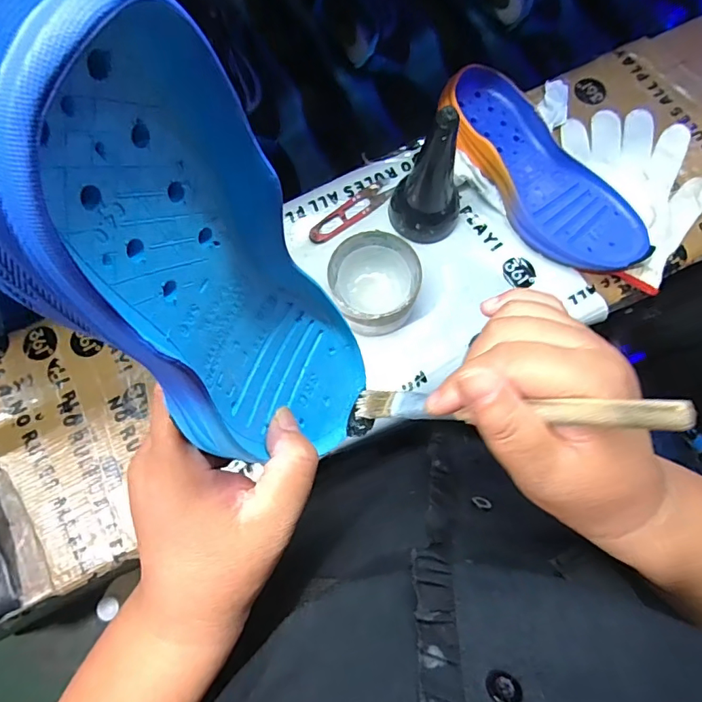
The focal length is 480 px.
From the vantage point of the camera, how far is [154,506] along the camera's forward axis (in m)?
0.198

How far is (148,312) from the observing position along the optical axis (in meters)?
0.142

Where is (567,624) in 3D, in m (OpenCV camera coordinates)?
(0.086, 0.109, 0.192)

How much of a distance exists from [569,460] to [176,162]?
18.2cm

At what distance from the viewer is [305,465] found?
0.706ft

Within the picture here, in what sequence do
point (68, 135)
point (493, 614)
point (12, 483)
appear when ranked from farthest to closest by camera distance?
point (12, 483) → point (493, 614) → point (68, 135)

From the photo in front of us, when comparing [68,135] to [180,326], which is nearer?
[68,135]

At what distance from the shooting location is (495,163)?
1.503 ft

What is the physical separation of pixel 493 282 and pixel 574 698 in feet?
1.194

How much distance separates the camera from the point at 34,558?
42.7 cm

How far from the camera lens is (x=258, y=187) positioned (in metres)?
0.154

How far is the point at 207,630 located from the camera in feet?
0.685

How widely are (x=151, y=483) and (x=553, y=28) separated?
0.723 meters

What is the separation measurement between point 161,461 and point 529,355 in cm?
15.7

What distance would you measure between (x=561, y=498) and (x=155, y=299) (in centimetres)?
17.8

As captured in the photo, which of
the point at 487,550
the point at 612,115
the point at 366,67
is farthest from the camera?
the point at 366,67

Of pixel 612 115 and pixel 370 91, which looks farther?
pixel 370 91

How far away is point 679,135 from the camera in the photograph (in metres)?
0.509

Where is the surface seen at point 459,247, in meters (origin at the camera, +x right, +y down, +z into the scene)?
(0.110, -0.104, 0.485)

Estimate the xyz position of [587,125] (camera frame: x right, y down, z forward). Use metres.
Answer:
(0.255, -0.243, 0.520)

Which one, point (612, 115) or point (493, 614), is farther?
point (612, 115)

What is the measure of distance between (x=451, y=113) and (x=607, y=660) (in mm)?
335

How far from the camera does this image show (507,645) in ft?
0.590
